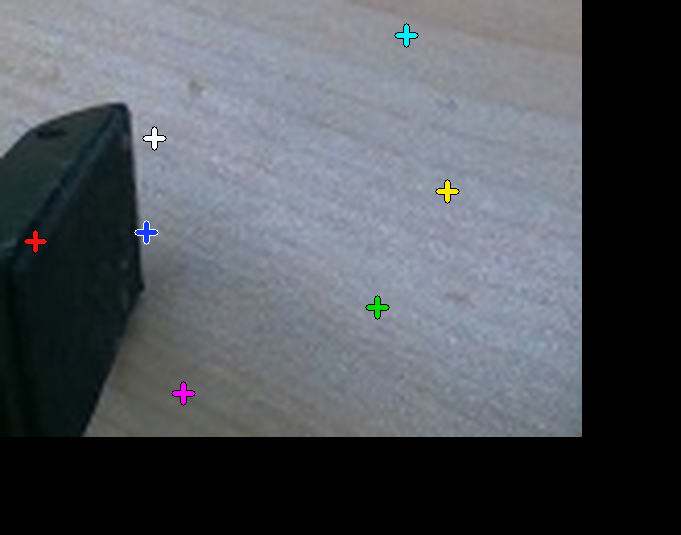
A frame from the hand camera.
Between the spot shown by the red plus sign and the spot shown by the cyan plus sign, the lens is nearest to the spot shown by the red plus sign.
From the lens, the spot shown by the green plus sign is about 0.105 m away.
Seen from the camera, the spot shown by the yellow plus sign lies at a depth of 0.110 m.
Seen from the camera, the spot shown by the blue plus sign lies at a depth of 0.110 m.
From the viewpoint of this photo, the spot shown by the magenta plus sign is 0.102 m away.
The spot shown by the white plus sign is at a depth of 0.115 m.
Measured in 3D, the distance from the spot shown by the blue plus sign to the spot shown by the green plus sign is 0.029 m.
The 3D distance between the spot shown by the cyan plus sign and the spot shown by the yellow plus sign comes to 0.024 m.
